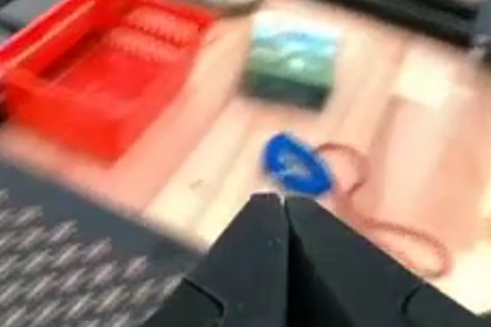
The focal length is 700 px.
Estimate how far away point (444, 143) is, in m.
0.564
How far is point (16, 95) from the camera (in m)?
0.490
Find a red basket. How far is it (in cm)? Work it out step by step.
Pixel: (93, 65)
Opposite edges: (31, 26), (173, 97)
Span in the image = √((173 - 31)² + (97 - 26)²) = 159 px
True span ≈ 12.0 cm
Depth = focal length × true span / span in the image = 700 × 12.0 / 159 = 52.8 cm
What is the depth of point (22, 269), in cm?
24.9
